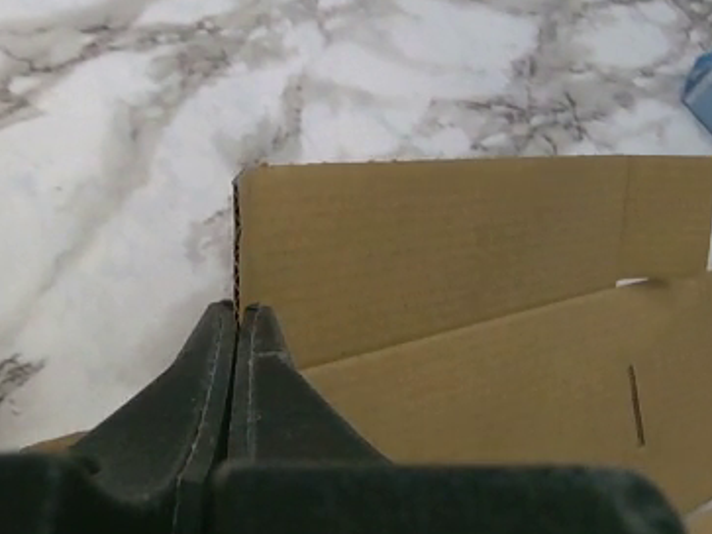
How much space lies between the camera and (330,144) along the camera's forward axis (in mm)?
373

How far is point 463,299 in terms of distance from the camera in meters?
0.21

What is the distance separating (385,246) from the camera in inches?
7.59

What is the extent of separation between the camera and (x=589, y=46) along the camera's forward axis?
0.49 m

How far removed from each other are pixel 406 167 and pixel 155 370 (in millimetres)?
140

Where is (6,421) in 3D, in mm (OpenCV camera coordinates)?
(-120, 53, 255)

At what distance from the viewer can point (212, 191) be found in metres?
0.34

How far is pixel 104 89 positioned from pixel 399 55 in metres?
0.17

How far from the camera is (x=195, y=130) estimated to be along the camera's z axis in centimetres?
35.0

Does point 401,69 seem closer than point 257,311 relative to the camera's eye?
No

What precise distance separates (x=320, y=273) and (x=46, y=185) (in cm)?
18.0

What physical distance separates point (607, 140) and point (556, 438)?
0.830ft

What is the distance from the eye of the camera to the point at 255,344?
0.12m

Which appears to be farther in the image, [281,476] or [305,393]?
[305,393]

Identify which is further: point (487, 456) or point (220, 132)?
point (220, 132)

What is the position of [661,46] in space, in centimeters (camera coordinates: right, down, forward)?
(19.9, -14.5, 51.5)

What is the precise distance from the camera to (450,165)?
205mm

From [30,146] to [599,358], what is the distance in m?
0.24

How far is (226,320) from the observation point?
0.13 meters

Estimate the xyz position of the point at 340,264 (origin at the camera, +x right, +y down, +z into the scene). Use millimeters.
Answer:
(-4, -1, 184)

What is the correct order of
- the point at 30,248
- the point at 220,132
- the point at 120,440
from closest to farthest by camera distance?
1. the point at 120,440
2. the point at 30,248
3. the point at 220,132

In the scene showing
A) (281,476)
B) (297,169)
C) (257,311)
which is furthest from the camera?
(297,169)

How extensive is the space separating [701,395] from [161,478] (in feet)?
0.84
